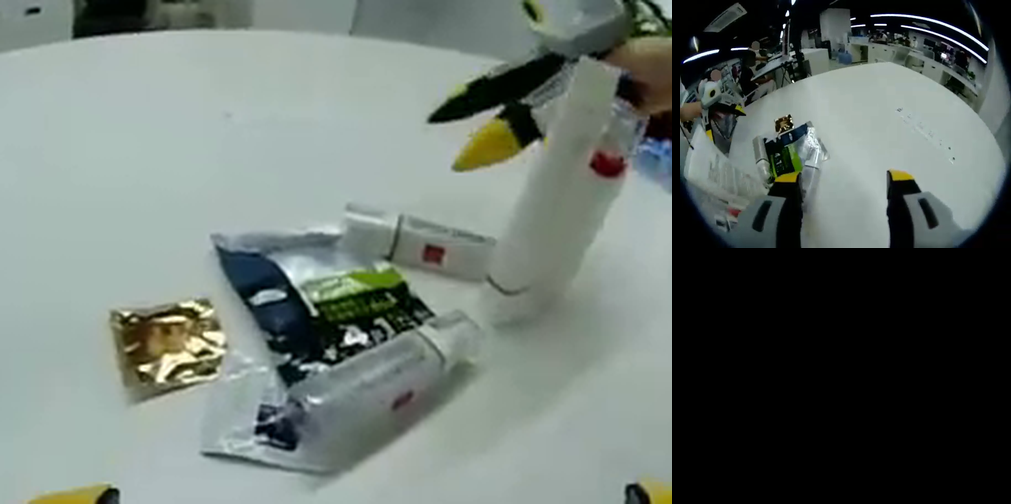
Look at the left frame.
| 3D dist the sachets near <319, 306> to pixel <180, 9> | 370.1 cm |
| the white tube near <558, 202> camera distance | 25.6 cm |
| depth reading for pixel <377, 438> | 22.2 cm |
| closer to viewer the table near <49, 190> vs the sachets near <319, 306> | The sachets |
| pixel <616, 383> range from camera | 28.0 cm |
